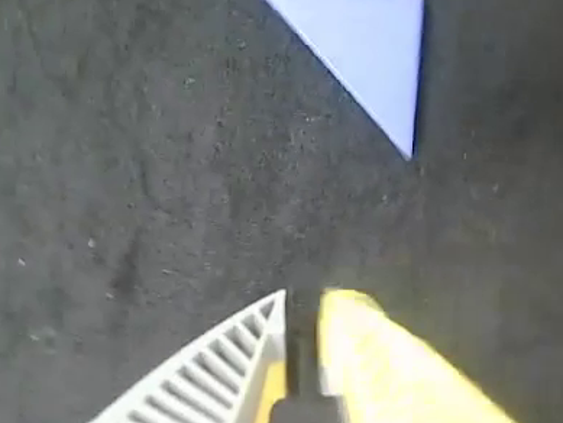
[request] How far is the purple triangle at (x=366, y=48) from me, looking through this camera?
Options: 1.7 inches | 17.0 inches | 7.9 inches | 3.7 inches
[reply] 7.9 inches
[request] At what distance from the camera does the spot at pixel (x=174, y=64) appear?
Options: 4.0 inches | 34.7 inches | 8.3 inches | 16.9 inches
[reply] 8.3 inches
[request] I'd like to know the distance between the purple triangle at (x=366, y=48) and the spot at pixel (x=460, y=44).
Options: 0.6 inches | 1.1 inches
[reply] 1.1 inches
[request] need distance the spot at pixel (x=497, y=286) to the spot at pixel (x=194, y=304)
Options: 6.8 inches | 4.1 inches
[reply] 4.1 inches
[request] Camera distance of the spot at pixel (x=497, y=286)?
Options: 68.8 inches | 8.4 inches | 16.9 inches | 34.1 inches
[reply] 8.4 inches
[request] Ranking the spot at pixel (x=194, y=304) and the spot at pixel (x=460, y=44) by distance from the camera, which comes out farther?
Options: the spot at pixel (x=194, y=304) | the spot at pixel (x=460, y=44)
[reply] the spot at pixel (x=194, y=304)
